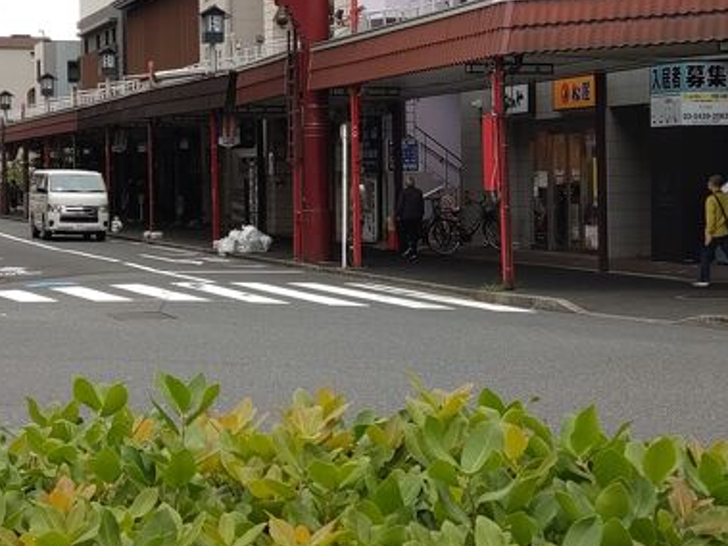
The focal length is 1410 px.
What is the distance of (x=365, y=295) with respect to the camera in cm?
2303

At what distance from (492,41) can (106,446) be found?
19.8 m

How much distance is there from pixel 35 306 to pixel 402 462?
17.9m

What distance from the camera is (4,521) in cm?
268

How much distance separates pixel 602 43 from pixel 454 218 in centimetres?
1370

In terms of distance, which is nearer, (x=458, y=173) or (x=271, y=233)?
(x=458, y=173)

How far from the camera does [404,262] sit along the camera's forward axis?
31137 millimetres

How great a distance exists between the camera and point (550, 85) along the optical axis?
105 feet

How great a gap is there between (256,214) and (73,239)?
605 cm

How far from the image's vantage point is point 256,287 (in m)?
24.6

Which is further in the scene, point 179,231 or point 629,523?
point 179,231

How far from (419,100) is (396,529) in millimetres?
36799

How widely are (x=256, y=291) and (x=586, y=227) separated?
10634 mm

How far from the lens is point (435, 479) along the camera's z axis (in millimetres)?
2757

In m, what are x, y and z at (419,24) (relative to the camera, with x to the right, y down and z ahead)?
(1.00, -4.47, 25.28)

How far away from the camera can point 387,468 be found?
3.28 m

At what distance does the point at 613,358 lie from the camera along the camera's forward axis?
45.5ft

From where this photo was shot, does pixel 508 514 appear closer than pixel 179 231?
Yes

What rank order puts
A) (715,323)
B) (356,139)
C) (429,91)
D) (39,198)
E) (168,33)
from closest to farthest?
1. (715,323)
2. (356,139)
3. (429,91)
4. (39,198)
5. (168,33)

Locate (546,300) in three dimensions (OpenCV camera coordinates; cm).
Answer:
(266, 40, 2060)

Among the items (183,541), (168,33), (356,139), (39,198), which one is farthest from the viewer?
(168,33)

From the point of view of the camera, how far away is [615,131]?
30020mm

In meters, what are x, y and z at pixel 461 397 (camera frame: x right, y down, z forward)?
(0.24, 0.30, 3.42)
